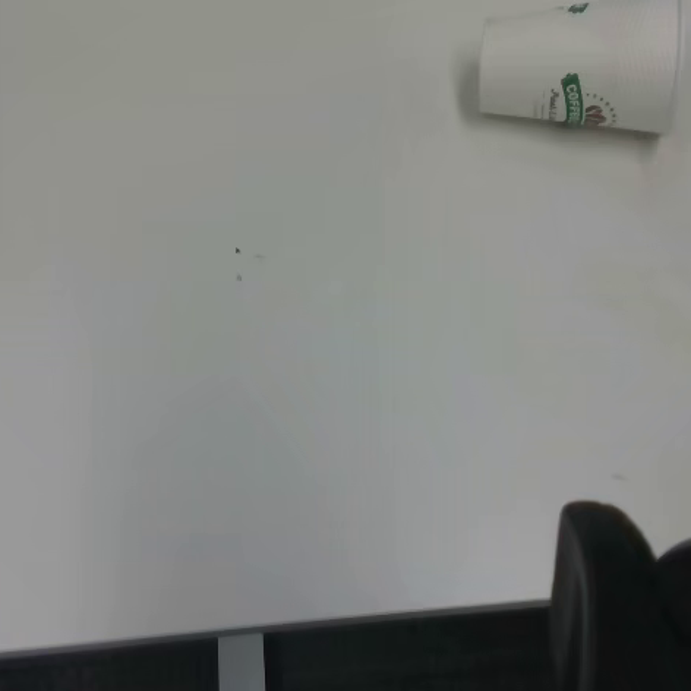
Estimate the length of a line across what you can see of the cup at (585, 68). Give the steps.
Actual size ≈ 12.2 cm
Endpoints: (477, 68), (680, 68)
Size in the image = 680 − 477 = 203 px
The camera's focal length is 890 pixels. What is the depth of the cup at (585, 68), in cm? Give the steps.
Distance = focal length × actual size / size in the image = 890 × 12.2 / 203 = 53.5 cm
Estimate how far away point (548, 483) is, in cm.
49.2
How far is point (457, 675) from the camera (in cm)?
119.6
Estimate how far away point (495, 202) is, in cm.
58.1
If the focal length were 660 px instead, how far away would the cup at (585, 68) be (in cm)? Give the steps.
Distance = focal length × actual size / size in the image = 660 × 12.2 / 203 = 39.7 cm
